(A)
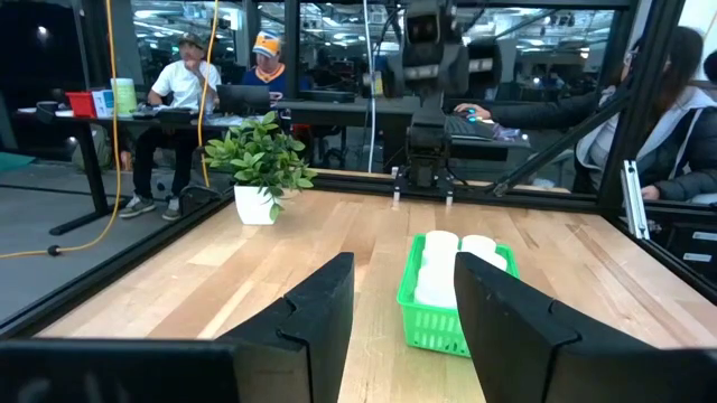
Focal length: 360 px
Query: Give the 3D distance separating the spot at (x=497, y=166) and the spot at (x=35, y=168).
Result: 5306 mm.
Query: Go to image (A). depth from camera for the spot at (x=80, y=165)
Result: 4339 mm.
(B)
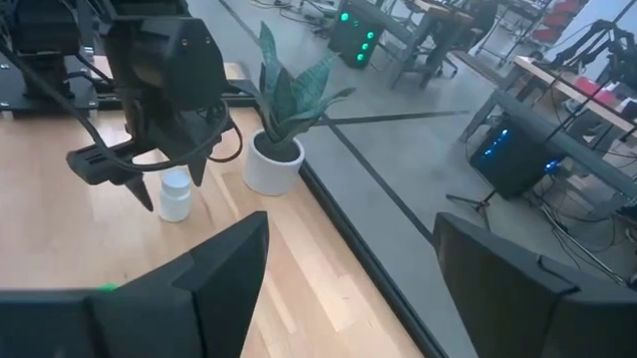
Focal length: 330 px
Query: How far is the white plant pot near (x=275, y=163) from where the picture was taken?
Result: 522 mm.
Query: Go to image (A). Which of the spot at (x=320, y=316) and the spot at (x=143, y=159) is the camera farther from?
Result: The spot at (x=143, y=159).
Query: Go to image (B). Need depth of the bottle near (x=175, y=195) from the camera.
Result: 434 mm.
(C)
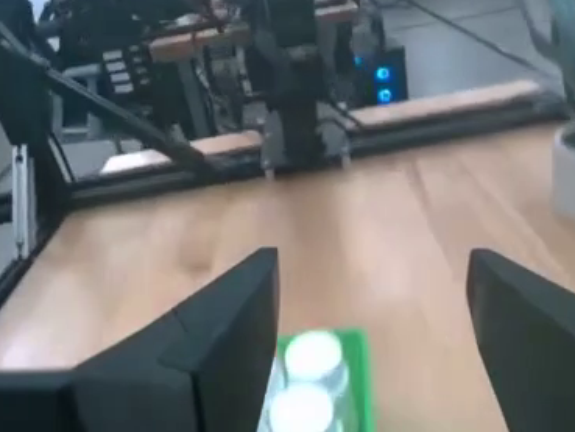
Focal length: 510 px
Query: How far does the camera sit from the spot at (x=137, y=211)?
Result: 734 mm.
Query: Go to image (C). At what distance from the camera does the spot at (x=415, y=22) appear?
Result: 4622 mm.
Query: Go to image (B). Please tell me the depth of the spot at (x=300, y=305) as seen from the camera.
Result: 444 mm.
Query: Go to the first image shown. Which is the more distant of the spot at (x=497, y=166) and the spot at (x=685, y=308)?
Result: The spot at (x=497, y=166).
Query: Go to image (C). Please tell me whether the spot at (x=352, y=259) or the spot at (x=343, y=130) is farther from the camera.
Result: The spot at (x=343, y=130).
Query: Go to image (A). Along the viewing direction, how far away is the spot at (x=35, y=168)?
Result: 4241 mm.
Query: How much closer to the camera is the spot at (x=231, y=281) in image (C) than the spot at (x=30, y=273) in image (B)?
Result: 266 mm.
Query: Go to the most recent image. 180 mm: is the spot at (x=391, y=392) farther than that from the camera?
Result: Yes.
